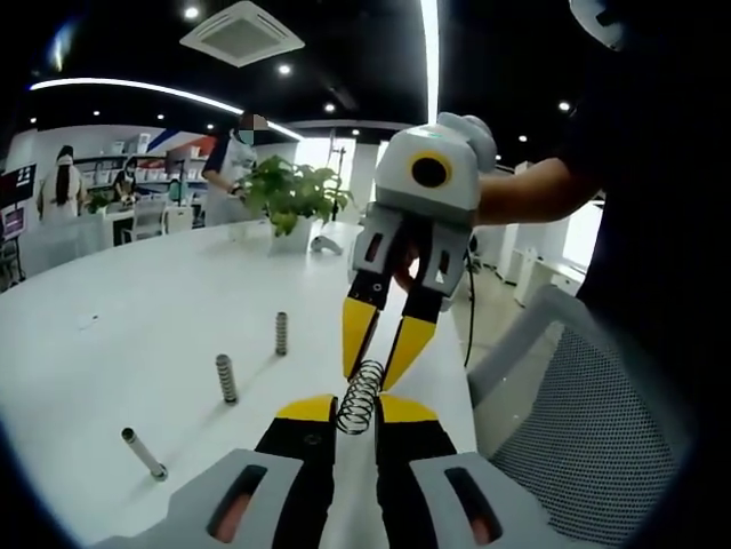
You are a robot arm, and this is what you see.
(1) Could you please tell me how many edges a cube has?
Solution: A cube has twelve edges.
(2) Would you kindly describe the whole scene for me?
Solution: Two grippers with yellow-tipped jaws meet around a metal coil above a white table, where a few other small upright metal parts stand. A leafy green plant sits toward the back of the table. Behind it is a bright office with several people, shelves and ceiling lights.
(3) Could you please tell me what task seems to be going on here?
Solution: Handling a coil with two grippers
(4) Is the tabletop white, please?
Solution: Yes, it is white.
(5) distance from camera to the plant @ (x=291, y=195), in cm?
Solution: 71.9 cm.
